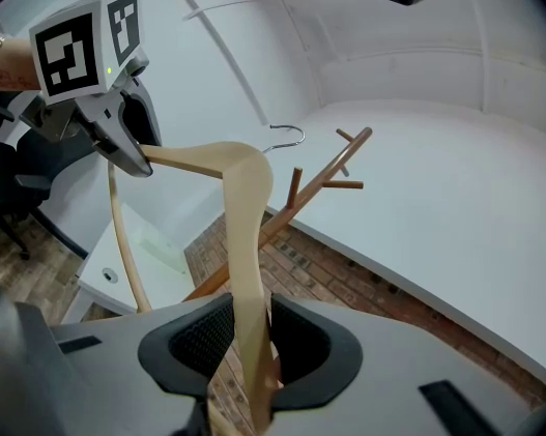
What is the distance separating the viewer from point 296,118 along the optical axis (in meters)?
1.437

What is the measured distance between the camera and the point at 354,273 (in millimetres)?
574

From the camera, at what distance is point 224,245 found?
101.0 cm

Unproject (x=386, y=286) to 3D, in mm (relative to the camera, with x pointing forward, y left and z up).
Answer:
(488, -421, -250)

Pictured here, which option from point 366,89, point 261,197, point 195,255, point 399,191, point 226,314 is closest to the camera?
point 226,314

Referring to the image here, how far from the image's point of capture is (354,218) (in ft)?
1.933

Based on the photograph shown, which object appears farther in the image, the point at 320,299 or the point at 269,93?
the point at 269,93

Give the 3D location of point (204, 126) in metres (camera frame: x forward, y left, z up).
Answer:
(0.998, 0.501, 0.683)

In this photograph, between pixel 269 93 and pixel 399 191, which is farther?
pixel 269 93

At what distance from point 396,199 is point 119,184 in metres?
1.550

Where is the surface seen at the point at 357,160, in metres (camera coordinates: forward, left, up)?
(0.795, -0.478, 0.320)

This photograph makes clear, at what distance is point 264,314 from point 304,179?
2.839 feet

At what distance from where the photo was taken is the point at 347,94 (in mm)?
1380

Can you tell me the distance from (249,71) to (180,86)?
1.843 ft

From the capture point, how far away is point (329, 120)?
128.8cm

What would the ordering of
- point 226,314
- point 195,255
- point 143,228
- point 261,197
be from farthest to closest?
1. point 195,255
2. point 143,228
3. point 261,197
4. point 226,314

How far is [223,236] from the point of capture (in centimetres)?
108.7

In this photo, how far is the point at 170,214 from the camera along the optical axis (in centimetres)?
105.5

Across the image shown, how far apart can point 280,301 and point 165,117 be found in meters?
1.261

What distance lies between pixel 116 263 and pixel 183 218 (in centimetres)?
74.3

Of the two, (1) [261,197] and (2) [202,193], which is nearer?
(1) [261,197]

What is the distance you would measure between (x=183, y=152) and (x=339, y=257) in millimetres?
678

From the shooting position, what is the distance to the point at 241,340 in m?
0.092
